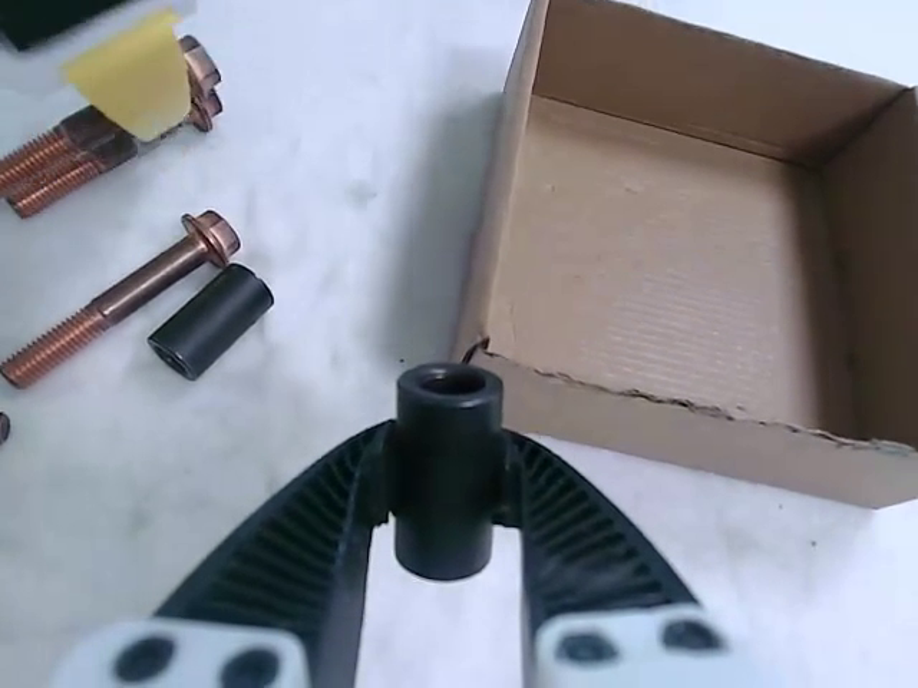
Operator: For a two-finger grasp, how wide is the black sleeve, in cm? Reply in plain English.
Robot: In reality, the black sleeve is 2.4 cm wide.
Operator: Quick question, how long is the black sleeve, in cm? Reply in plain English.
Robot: Lengthwise, the black sleeve comes in at around 4.3 cm.
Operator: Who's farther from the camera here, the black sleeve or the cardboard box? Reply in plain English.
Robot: Measured from the camera, the farther of the black sleeve and the cardboard box is the cardboard box.
